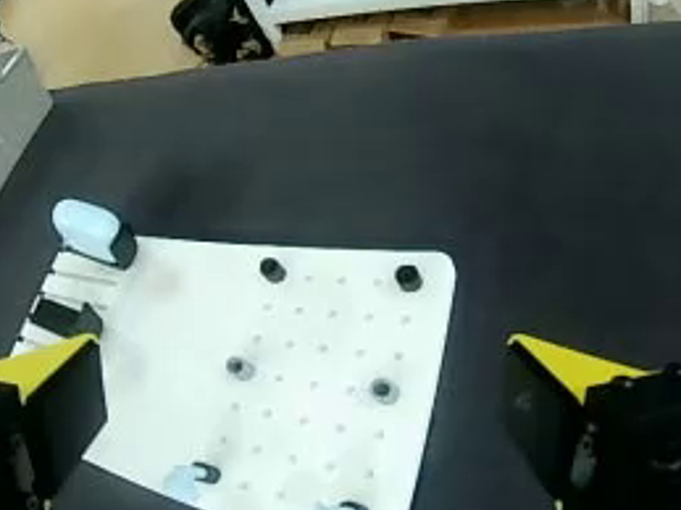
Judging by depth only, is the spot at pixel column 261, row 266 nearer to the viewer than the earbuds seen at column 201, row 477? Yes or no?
no

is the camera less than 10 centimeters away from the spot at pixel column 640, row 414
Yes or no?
yes

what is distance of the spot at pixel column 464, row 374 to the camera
It's about 26.2 centimeters away.

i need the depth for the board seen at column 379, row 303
Estimated at 29.3 centimeters.

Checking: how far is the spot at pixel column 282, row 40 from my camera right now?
It's about 168.2 centimeters away.

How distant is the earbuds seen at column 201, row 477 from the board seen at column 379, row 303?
About 13.0 centimeters, straight-line.

